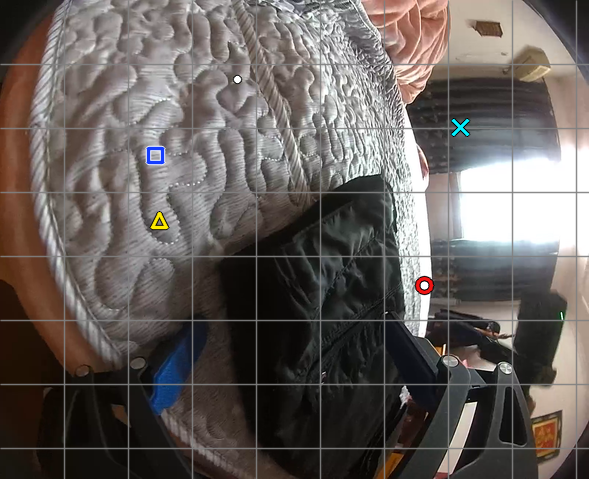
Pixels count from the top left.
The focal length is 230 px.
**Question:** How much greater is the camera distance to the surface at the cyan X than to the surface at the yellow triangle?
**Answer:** 78.7 inches

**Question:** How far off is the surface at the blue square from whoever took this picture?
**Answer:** 3.0 inches

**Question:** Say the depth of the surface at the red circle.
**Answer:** 38.1 inches

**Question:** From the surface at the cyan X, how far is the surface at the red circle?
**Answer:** 104.9 inches

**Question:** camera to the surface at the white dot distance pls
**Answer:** 4.3 inches

